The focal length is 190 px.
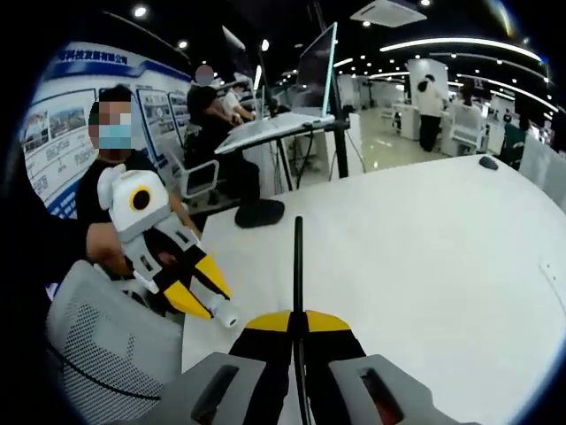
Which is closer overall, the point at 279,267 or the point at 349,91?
the point at 279,267

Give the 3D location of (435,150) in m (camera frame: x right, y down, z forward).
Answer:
(2.563, -1.230, 2.387)

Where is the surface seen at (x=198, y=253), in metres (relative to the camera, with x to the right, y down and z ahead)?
(-0.097, 0.036, 0.182)

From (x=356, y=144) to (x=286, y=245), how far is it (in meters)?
1.774

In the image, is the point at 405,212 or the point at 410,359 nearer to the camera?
the point at 410,359

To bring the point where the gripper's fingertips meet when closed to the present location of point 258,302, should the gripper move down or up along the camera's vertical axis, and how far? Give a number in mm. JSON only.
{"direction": "down", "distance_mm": 40}

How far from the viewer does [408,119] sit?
278.8cm

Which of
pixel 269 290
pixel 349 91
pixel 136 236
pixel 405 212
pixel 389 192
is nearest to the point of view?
pixel 136 236

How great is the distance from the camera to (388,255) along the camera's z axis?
0.229 meters

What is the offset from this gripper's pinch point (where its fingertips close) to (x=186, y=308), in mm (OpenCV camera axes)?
(-97, 17, 11)

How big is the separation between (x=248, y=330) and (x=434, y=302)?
20.7 cm

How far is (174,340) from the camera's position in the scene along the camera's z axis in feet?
0.569

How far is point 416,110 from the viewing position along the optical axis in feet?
8.114

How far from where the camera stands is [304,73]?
1.452ft

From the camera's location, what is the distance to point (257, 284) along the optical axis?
9.33 inches

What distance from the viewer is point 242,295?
227mm

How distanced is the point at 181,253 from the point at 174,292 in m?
0.050

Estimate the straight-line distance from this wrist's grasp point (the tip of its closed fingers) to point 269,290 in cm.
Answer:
10.9

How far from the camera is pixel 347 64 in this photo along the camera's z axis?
12.346 feet

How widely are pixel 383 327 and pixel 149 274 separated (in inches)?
9.54

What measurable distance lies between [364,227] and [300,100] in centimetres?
44.2

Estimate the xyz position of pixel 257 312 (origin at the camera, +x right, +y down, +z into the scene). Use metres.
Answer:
(-0.038, 0.109, 0.202)

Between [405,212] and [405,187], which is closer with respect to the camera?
[405,212]

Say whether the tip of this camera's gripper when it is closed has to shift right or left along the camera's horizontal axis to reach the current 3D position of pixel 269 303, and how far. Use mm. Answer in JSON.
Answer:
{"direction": "left", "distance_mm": 29}

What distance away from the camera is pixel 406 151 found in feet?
8.363

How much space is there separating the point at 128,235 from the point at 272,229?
0.764 ft

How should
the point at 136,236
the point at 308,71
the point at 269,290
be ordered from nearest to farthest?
the point at 136,236, the point at 269,290, the point at 308,71
